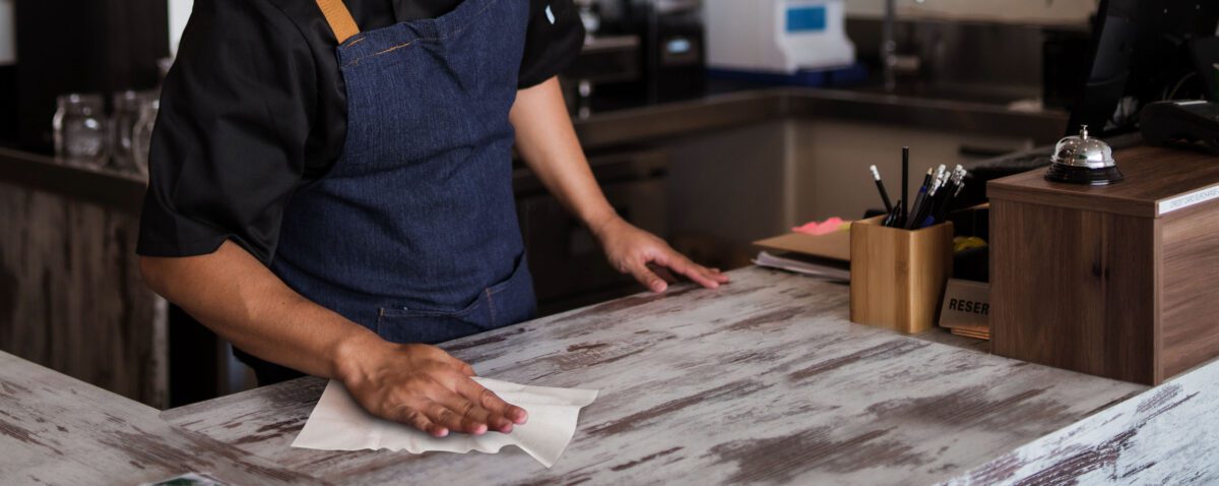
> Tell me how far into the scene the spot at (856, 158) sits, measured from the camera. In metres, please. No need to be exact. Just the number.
4.4
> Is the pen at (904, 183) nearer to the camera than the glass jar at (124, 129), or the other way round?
pen
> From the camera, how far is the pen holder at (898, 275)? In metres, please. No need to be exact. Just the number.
2.4
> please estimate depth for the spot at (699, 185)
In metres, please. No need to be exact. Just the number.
4.7
